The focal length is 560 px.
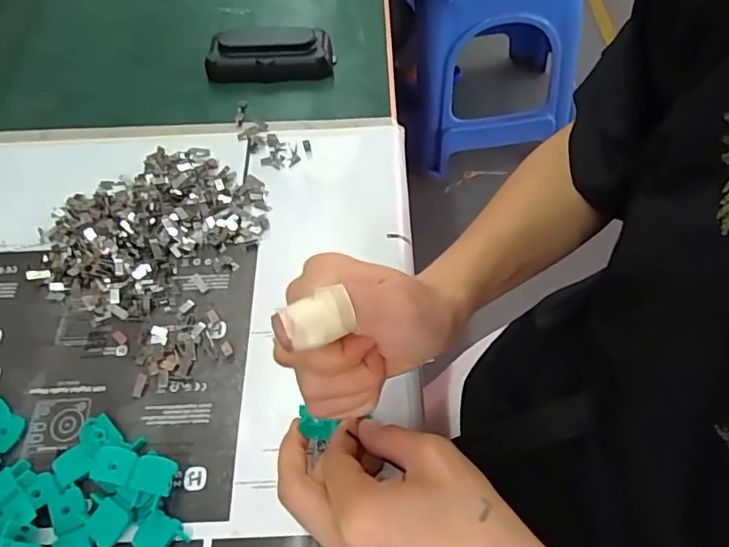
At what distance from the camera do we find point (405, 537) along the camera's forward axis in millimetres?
234

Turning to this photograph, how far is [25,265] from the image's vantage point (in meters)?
0.396

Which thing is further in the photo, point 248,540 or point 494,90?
point 494,90

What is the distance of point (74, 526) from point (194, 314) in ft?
0.436

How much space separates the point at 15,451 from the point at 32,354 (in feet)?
0.200

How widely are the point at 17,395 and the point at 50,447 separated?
0.139ft

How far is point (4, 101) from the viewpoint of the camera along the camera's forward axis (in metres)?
0.494

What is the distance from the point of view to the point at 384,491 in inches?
9.67

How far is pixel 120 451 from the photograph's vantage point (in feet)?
1.002

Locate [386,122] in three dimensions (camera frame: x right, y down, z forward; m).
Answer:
(0.019, -0.124, 0.452)

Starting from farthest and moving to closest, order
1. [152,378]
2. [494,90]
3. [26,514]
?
[494,90] → [152,378] → [26,514]

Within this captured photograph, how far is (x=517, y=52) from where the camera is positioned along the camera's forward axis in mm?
1531

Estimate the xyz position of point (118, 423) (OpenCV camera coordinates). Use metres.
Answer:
(-0.143, 0.087, 0.331)

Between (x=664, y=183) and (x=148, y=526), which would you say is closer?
(x=664, y=183)

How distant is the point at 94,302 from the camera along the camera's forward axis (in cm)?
37.4

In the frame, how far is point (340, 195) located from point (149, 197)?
5.52 inches

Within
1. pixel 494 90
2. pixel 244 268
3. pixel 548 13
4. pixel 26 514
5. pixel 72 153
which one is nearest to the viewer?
pixel 26 514

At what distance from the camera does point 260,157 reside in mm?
435

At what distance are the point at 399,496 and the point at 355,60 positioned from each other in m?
0.384

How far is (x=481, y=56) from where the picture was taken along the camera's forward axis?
1.505 m

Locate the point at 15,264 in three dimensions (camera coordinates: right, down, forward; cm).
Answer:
(-24.6, -0.7, 39.7)

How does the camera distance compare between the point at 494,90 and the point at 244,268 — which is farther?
the point at 494,90

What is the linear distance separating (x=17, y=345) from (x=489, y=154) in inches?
43.39
